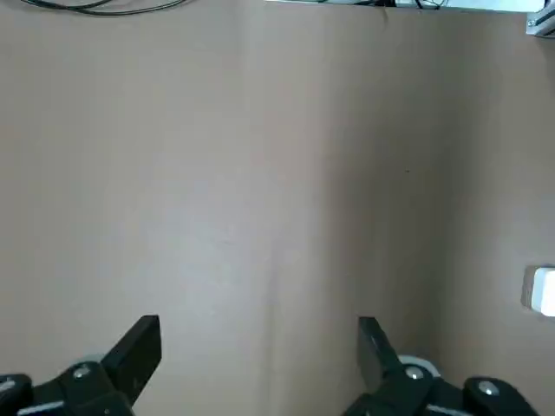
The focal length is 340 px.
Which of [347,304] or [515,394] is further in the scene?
[347,304]

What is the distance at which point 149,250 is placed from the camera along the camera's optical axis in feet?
2.115

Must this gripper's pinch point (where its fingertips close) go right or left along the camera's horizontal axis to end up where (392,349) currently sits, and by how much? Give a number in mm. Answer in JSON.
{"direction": "right", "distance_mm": 46}

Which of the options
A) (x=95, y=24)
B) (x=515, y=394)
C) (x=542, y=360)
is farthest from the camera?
(x=542, y=360)

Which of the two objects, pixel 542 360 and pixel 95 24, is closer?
pixel 95 24

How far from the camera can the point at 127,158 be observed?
0.633 m

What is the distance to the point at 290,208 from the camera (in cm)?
64.0

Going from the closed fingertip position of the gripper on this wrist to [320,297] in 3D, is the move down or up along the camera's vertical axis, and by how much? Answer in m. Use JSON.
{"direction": "down", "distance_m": 0.114}

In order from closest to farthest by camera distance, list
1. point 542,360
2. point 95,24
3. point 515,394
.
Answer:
point 515,394 → point 95,24 → point 542,360

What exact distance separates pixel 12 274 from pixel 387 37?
2.773 ft

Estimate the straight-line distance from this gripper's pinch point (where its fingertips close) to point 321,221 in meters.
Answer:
0.495

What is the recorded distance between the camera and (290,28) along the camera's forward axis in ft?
2.032

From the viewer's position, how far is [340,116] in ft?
2.066

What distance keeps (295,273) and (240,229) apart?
0.442 feet

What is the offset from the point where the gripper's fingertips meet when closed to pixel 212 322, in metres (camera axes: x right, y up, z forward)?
(-0.121, -0.164, 0.498)

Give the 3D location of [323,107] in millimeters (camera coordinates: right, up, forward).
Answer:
(82, 198, 629)

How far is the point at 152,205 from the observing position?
0.639 metres

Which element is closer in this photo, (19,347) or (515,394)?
(515,394)

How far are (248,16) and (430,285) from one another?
0.617 metres

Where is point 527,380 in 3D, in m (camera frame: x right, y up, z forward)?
(0.494, -0.333, 0.664)

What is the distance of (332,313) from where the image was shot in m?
0.654

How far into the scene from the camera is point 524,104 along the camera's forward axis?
0.628 meters

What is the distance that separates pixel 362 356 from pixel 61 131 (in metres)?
0.700

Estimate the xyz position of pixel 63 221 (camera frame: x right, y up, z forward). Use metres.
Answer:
(-0.413, -0.017, 0.640)

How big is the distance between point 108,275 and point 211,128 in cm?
34.5

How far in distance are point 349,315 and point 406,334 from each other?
0.389 feet

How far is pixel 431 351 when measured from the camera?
659 millimetres
